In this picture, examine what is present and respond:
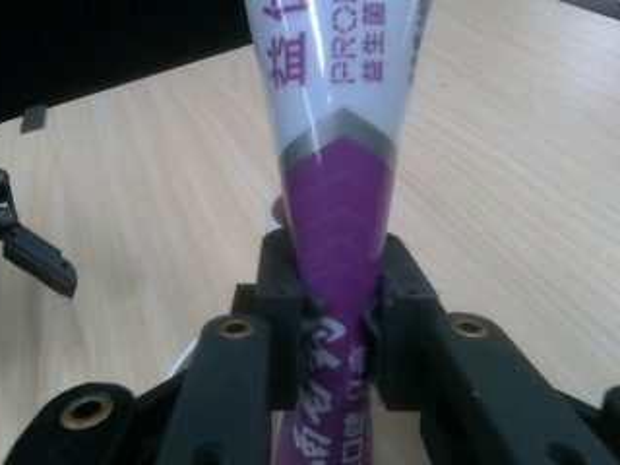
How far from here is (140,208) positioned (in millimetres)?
292

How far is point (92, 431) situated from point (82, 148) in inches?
13.90

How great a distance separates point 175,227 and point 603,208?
0.27 meters

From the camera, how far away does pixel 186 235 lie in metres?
0.27

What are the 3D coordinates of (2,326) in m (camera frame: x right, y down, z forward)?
(-0.178, 0.055, 0.233)

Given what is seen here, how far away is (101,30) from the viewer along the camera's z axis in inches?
20.14

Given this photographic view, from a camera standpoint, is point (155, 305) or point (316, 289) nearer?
point (316, 289)

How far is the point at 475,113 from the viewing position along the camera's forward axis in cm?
33.7

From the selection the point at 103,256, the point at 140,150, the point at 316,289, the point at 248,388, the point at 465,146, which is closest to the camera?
the point at 248,388

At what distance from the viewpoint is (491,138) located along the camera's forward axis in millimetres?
314

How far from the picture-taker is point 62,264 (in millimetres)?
202

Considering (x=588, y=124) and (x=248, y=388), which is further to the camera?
(x=588, y=124)

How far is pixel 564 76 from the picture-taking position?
364 mm

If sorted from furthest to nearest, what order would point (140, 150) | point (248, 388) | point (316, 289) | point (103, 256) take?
point (140, 150), point (103, 256), point (316, 289), point (248, 388)

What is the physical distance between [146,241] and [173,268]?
0.03 m

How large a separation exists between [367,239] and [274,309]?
22 millimetres

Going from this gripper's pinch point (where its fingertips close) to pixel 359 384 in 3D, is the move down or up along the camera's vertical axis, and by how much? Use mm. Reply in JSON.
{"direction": "down", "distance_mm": 23}

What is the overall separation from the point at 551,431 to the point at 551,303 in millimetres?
194

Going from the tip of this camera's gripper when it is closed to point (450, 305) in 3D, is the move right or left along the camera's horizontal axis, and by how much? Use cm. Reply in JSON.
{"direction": "right", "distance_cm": 7.0}

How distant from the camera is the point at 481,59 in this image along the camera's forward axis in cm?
39.5

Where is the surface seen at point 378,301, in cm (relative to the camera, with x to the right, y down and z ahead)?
(1.3, 1.3, 8.2)

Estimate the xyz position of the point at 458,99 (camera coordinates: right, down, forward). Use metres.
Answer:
(0.122, -0.109, 0.353)

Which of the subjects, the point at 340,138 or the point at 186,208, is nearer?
the point at 340,138

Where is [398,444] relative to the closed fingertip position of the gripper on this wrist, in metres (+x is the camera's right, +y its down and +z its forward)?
(0.034, 0.083, 0.067)

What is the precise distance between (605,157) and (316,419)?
0.982 ft

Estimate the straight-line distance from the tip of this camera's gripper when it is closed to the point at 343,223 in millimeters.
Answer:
36

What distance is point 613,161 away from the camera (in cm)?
28.9
